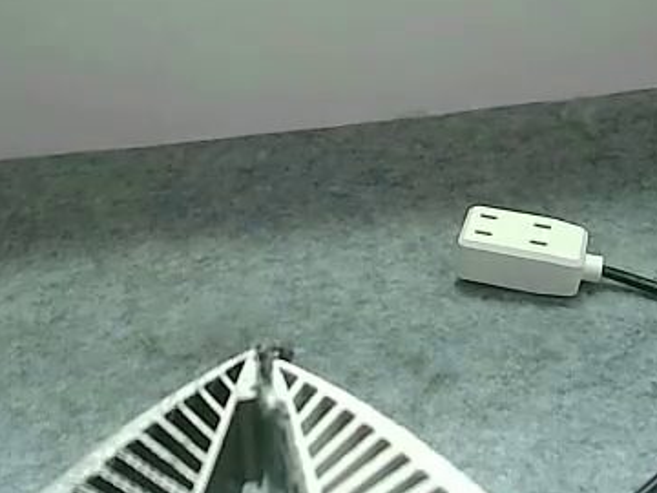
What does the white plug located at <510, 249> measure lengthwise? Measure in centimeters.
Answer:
Approximately 5.7 cm
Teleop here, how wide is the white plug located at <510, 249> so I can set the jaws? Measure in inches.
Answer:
Approximately 1.3 in
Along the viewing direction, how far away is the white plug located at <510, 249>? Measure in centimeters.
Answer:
Approximately 32.5 cm
